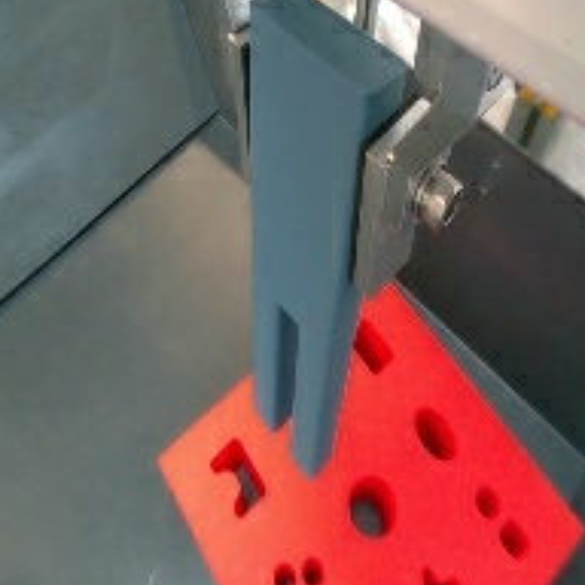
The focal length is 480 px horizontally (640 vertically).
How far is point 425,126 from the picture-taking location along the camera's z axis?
10.8 cm

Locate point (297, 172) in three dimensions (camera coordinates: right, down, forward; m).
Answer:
(0.001, -0.025, 0.134)

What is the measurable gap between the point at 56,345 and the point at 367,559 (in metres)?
0.33

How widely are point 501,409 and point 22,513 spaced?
0.42 m

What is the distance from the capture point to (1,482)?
1.331 ft

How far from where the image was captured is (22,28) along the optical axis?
481 millimetres

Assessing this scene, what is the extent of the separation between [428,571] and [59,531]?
0.968 feet

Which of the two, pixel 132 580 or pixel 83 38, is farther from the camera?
pixel 83 38

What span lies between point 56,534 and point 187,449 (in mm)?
129

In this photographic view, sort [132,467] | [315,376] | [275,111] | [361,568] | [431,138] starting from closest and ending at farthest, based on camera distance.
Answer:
[431,138] < [275,111] < [315,376] < [361,568] < [132,467]

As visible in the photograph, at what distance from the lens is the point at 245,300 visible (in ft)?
1.58

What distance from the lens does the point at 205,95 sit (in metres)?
0.58

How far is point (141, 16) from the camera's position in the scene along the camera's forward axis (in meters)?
0.54

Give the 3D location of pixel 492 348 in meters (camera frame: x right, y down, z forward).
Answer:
(0.189, 0.040, 0.445)

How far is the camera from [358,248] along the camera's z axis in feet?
0.43

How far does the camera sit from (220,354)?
45.7cm

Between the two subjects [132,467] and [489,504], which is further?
[132,467]

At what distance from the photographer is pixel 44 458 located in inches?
16.35

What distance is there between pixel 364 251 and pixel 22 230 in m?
0.46

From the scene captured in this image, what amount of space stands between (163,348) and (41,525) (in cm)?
15.0

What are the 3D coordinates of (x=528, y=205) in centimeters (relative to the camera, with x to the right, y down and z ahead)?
(18.9, -5.2, 37.6)

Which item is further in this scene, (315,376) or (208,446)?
(208,446)

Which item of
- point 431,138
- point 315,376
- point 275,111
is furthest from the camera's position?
point 315,376
